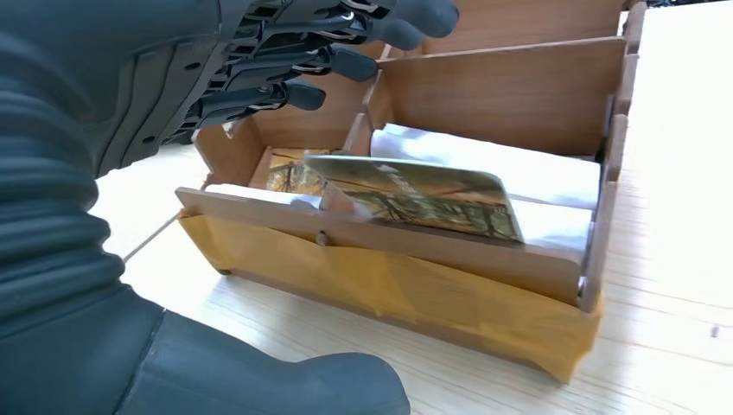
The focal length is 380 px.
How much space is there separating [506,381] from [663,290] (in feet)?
0.273

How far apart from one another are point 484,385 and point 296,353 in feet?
0.298

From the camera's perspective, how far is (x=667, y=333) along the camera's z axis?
154 mm

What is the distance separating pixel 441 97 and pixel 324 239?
8.7 centimetres

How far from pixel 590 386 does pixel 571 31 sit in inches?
6.17

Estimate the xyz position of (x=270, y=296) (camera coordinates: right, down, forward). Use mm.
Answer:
(-57, 50, 219)

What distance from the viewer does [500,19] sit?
18.2cm

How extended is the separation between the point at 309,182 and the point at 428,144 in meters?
0.082

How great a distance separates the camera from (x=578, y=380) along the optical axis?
150 millimetres

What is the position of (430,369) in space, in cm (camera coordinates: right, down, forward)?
(2.9, 7.2, 16.9)

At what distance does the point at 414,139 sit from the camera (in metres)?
0.177

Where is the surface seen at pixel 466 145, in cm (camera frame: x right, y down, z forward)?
(4.5, -3.0, 17.0)

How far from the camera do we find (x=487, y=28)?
18.7 centimetres

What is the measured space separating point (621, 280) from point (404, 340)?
10.6cm

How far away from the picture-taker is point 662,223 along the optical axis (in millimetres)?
190

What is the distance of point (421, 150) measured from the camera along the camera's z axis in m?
0.174

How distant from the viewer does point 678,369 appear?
0.144 meters

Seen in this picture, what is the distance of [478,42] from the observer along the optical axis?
0.193 meters
